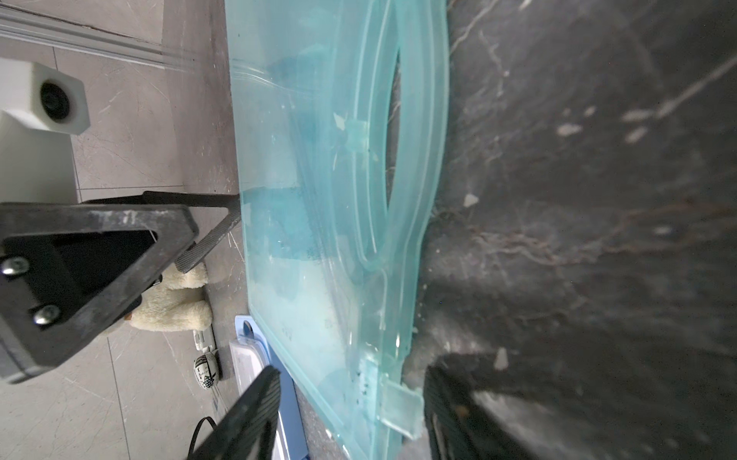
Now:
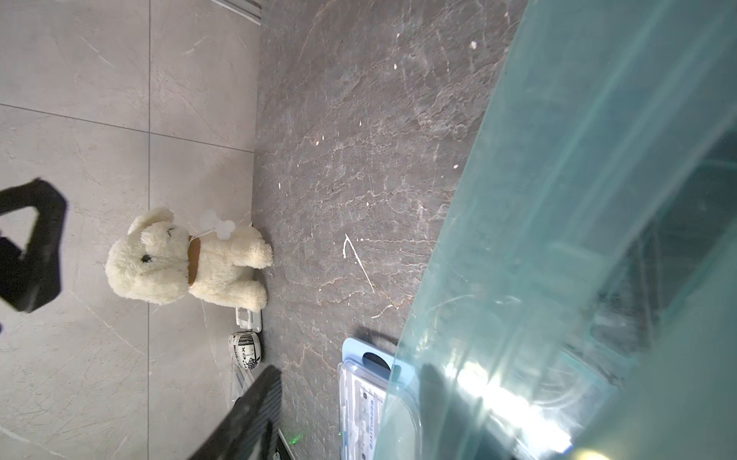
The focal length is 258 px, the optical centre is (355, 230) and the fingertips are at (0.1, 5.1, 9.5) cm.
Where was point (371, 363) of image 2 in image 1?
[247, 330]
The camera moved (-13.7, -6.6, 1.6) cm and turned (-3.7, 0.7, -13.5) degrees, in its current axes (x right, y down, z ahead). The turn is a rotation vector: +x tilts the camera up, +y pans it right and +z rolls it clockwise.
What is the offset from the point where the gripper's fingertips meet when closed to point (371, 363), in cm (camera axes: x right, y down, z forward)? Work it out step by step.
Match in image 1: (247, 330)
Lens distortion: small
With the camera's turn undone = (247, 330) rotated by (3.7, -0.7, 13.5) degrees = (227, 284)
Shift in x = 227 - 371 = -144 px
Pixels from centre = 227 - 355 = -128 px
Depth = (focal length × move right - pixels from centre × move ahead) / shift = (258 × (-13.7) - (-128) × 1.6) / (-144) = (-3534.6 - (-204.8)) / (-144) = -3329.8 / (-144) = 23.1 cm
Right of the camera ≈ 1.5 cm
Down from the camera ≈ 11.1 cm
Offset = (right, down, depth) - fingertips = (1.5, 11.1, 23.1) - (0.1, 5.1, 9.5) = (1.4, 6.0, 13.6) cm
Between the fingers? no
